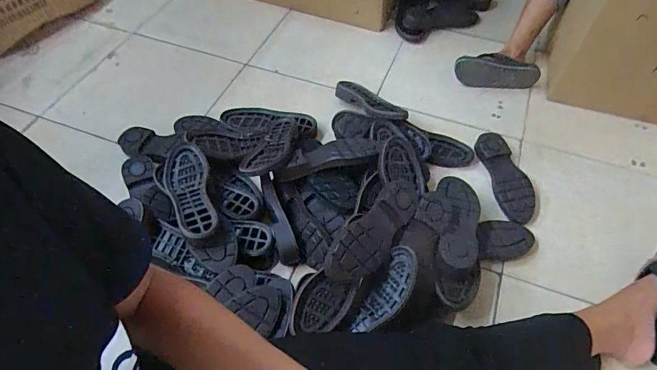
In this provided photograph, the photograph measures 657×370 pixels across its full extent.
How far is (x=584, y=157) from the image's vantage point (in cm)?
109.2

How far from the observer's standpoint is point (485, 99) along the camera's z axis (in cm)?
121.0

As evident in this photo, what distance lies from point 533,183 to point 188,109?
91.2 cm

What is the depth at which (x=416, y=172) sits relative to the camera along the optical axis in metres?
0.897

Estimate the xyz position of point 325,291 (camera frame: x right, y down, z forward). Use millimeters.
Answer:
(-6, 187, 752)

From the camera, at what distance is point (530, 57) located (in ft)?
4.292

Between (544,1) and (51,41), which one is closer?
(544,1)

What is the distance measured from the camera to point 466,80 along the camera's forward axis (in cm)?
121.0

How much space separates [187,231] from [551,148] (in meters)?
0.918

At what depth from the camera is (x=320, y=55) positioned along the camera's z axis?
1.308 meters

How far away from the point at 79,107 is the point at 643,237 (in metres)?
1.536

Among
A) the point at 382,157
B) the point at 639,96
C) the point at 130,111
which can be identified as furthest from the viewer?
the point at 130,111

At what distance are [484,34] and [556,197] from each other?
2.169 feet

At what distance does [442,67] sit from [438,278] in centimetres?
67.4

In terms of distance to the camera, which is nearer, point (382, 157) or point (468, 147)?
point (382, 157)

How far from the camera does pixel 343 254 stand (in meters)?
0.740

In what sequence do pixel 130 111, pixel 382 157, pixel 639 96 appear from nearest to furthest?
pixel 382 157, pixel 639 96, pixel 130 111

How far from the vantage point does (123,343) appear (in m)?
0.303

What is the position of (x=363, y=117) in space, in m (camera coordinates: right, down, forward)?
(0.087, -0.169, 1.070)

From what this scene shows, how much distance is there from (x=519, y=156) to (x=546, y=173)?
0.073 metres

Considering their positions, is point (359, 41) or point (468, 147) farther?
point (359, 41)

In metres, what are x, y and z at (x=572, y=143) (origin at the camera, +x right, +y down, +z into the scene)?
(0.631, -0.107, 1.109)

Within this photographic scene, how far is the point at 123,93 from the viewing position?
1308mm
